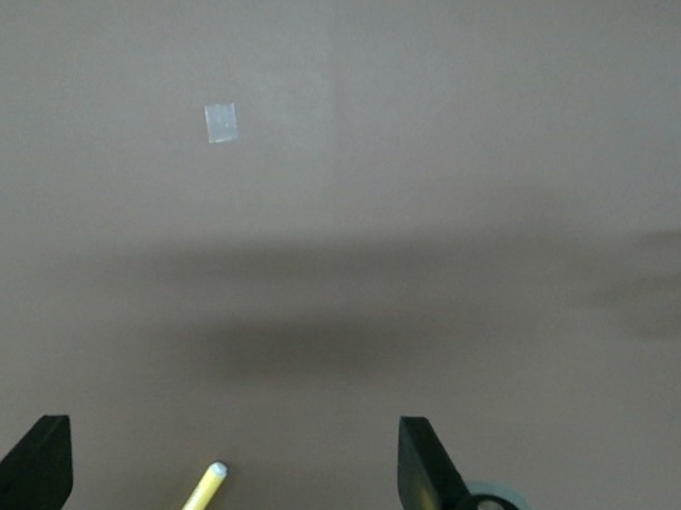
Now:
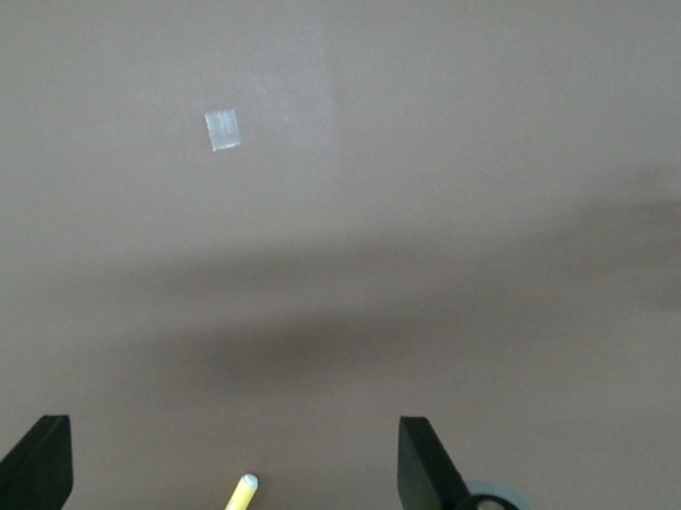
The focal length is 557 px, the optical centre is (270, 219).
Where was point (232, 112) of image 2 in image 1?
[231, 106]
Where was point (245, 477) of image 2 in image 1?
[214, 465]
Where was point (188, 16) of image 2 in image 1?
[195, 8]
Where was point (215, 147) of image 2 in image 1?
[212, 140]
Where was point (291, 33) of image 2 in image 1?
[295, 33]
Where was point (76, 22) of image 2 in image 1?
[85, 5]
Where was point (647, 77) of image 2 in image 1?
[646, 105]
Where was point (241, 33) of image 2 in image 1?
[246, 29]
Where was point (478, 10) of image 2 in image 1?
[483, 25]
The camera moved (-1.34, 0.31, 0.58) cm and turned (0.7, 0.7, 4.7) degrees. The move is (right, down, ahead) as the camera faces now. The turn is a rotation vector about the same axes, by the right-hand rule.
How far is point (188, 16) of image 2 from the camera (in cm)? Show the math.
In image 1: (195, 8)
Lens distortion: small
Without the rotation = (195, 8) rotated by (-0.7, -0.7, -4.7) degrees = (172, 22)
Disparity in x = 172 - 188 = -16 px
Pixels from centre = 172 - 270 = -98 px
Depth = (focal length * move right - pixels from centre * move ahead) / disparity = (557 * (-1.34) - (-98) * 0.58) / (-16) = (-746.38 - (-56.84)) / (-16) = -689.54 / (-16) = 43.1 cm
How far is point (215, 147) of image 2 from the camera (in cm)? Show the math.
In image 1: (212, 140)
Lens distortion: small
Without the rotation = (212, 140) rotated by (-0.7, -0.7, -4.7) degrees = (199, 152)
Disparity in x = 199 - 215 = -16 px
Pixels from centre = 199 - 270 = -71 px
Depth = (focal length * move right - pixels from centre * move ahead) / disparity = (557 * (-1.34) - (-71) * 0.58) / (-16) = (-746.38 - (-41.18)) / (-16) = -705.2 / (-16) = 44.1 cm
